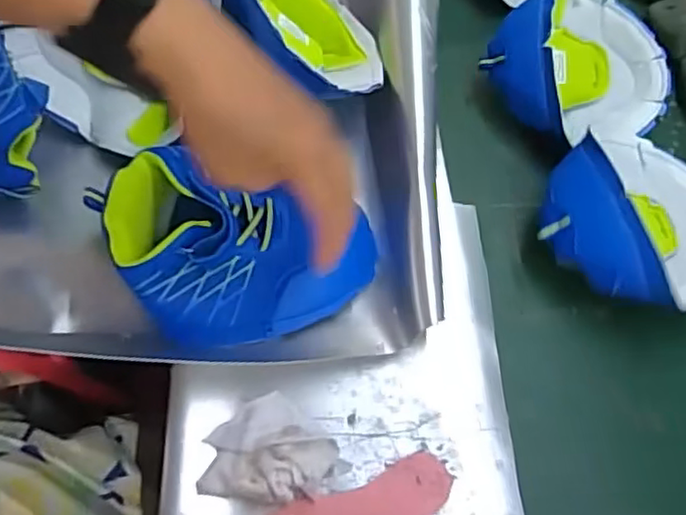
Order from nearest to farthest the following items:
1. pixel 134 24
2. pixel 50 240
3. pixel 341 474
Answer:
pixel 134 24, pixel 341 474, pixel 50 240

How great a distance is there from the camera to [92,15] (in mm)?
314

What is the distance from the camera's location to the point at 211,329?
0.485m

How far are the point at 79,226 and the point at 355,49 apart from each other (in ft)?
0.993

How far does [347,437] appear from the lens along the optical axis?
0.490 metres

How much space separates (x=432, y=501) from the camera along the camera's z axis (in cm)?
47.0

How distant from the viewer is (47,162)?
0.567 m

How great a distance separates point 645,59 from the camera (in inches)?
27.15

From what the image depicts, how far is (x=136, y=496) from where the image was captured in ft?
1.671

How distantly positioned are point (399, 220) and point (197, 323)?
18.5 centimetres

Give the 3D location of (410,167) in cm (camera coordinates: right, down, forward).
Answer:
(5.9, -7.8, 55.5)

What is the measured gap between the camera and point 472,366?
524 mm

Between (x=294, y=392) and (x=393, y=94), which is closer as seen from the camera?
(x=294, y=392)

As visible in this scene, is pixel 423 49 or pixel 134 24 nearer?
pixel 134 24

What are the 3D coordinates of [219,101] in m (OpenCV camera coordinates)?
(-0.064, -0.083, 0.340)

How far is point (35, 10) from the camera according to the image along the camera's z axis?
0.311 m

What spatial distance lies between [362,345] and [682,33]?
0.531m

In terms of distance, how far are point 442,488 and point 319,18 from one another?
0.434 metres

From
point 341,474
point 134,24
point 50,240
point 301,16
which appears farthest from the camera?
point 301,16

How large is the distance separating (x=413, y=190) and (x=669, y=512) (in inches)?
12.74

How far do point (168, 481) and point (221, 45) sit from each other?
0.977 feet

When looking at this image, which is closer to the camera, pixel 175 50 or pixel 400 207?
pixel 175 50

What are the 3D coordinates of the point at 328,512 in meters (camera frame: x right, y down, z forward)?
(-0.009, 0.176, 0.466)
